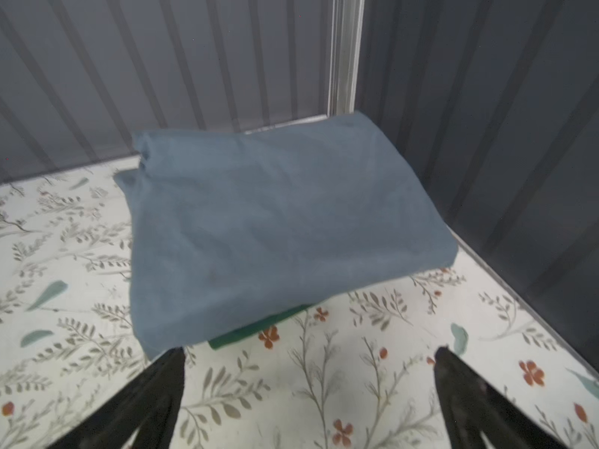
Quick one: depth of point (149, 86)? Answer: 37.6 cm
Does point (290, 177) lie farther from the camera than point (438, 370)? Answer: yes
What distance is point (92, 51) from the camera at? Answer: 33.0 cm
What's the spatial distance between point (438, 370) and point (92, 51)? Answer: 47.2 cm
Need to know the nearer one: point (119, 311) or point (23, 144). Answer: point (119, 311)
Tell me how far into the scene point (123, 378) sits, measured from the camera. Answer: 19.5 cm
